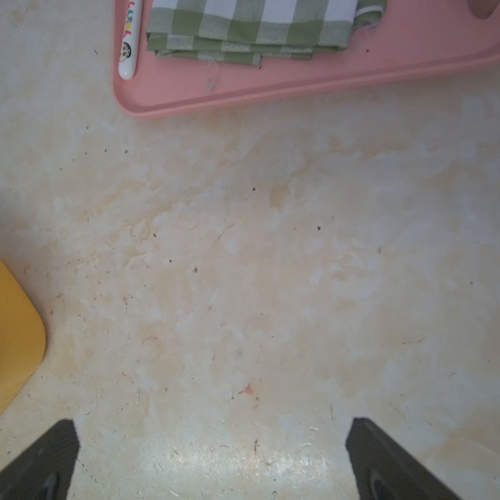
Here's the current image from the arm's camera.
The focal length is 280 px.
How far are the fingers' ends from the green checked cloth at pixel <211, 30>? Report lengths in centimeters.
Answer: I estimate 26.1 centimeters.
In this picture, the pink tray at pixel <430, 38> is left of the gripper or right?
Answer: Confirmed: right.
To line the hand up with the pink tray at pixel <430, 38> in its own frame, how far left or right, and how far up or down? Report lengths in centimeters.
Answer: Move the gripper 14.7 centimeters right and 13.2 centimeters up.
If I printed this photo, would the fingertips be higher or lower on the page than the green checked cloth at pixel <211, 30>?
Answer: The fingertips are lower in the photo.
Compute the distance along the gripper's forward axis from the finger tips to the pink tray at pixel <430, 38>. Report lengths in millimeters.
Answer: About 177 millimeters along the axis.
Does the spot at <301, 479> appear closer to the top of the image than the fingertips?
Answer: No.
